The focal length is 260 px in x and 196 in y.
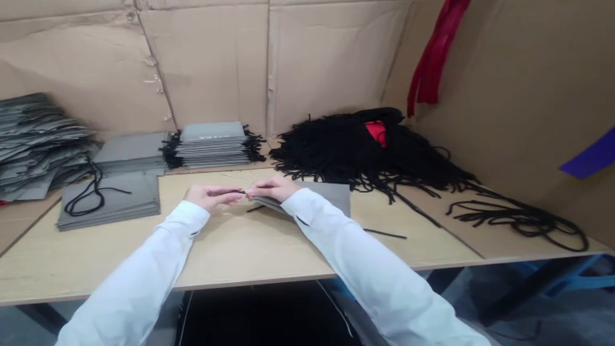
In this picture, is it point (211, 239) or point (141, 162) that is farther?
point (141, 162)

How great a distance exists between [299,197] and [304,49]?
0.546 metres

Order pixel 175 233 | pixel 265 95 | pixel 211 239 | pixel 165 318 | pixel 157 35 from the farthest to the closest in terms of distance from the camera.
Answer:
pixel 265 95 > pixel 157 35 > pixel 165 318 > pixel 211 239 > pixel 175 233

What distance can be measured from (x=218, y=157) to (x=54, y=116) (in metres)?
0.450

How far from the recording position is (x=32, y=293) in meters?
0.244

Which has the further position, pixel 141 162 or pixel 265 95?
pixel 265 95

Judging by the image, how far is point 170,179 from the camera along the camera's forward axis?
0.540 metres

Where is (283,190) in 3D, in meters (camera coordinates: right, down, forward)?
(-0.038, 0.036, 0.397)

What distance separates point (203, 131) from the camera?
2.273 ft

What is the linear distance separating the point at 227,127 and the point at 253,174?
25.3cm

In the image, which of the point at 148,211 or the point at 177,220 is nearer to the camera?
the point at 177,220

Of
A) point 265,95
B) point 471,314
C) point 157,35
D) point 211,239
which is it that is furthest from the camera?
point 471,314

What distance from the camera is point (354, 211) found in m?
0.501

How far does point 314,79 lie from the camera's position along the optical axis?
73.2cm

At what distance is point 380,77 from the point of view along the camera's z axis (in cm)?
78.5

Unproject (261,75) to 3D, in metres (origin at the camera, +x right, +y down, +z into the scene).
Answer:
(-0.121, -0.348, 0.678)

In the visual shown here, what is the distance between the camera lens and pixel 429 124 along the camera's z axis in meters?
0.722

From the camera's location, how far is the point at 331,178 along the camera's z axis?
1.895ft

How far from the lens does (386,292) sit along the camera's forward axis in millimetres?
322

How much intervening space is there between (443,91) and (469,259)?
45.2cm

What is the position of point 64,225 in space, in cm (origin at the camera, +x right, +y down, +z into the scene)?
(-40.9, 12.3, 34.2)

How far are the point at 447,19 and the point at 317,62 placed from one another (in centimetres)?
26.5

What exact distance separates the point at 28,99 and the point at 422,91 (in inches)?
34.60
